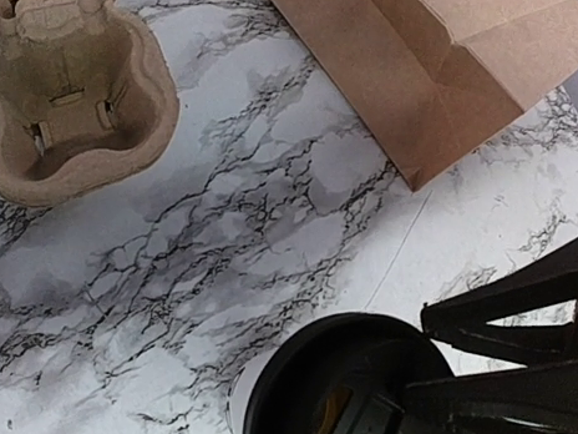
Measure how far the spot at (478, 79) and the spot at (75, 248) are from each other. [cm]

24.8 centimeters

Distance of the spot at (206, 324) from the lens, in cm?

23.0 centimeters

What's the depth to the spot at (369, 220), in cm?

28.7 centimeters

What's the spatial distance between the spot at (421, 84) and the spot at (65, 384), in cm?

29.1 centimeters

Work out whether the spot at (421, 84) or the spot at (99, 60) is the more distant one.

the spot at (421, 84)

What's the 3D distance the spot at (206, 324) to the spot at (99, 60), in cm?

16.6 centimeters

